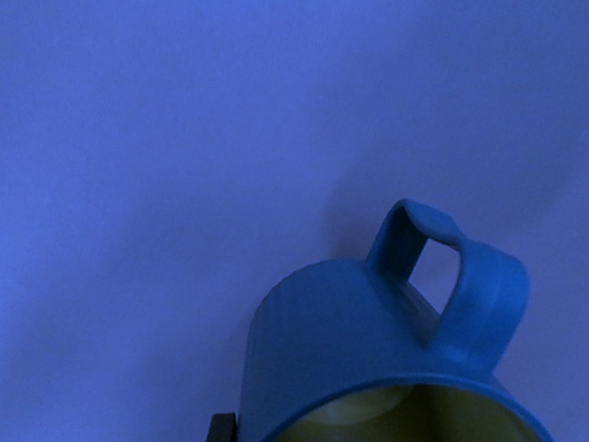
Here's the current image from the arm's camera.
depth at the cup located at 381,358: 11.9 cm
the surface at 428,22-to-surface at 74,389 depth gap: 4.4 cm
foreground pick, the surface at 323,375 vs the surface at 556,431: The surface at 323,375
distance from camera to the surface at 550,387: 30.2 cm
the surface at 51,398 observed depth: 28.8 cm
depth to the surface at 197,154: 25.6 cm
